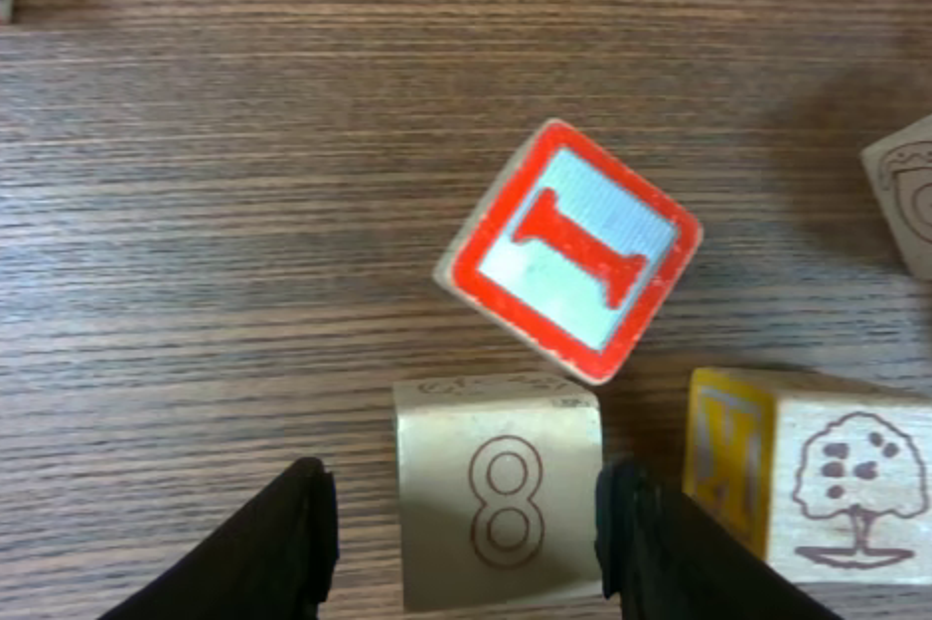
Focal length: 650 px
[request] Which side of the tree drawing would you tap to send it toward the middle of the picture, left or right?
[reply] Right
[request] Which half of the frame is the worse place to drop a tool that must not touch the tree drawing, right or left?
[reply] Right
